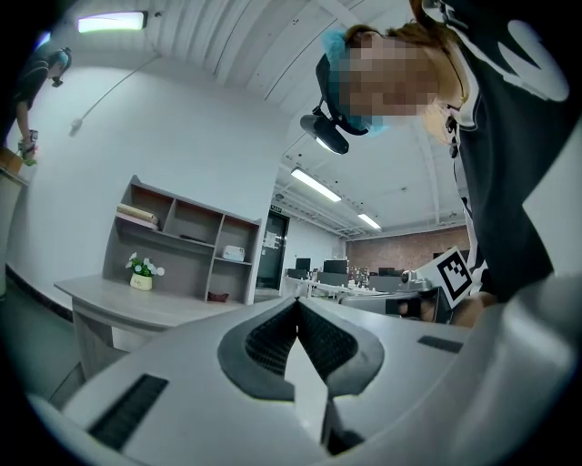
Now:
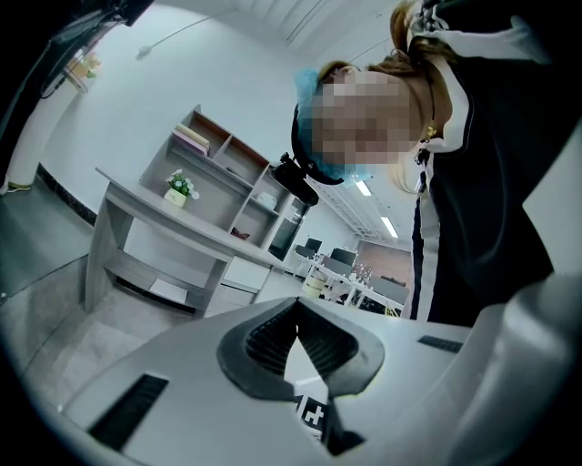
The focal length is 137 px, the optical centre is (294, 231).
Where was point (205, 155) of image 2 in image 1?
[154, 229]
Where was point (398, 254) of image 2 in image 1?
[387, 241]
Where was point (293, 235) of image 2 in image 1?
[280, 260]
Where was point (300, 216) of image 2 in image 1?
[281, 237]
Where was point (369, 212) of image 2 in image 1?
[345, 214]
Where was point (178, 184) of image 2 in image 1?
[138, 268]
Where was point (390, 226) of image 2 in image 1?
[369, 219]
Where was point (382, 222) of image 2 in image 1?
[360, 219]
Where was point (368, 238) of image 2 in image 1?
[353, 236]
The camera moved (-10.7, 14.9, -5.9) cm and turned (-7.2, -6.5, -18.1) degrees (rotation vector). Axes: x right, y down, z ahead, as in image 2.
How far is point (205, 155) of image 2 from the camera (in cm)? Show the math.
Same point in image 1: (154, 229)
Lens distortion: too large to triangulate
Depth ≈ 69.0 cm
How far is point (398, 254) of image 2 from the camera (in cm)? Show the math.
Same point in image 1: (387, 241)
Lens distortion: too large to triangulate
Depth ≈ 435.1 cm
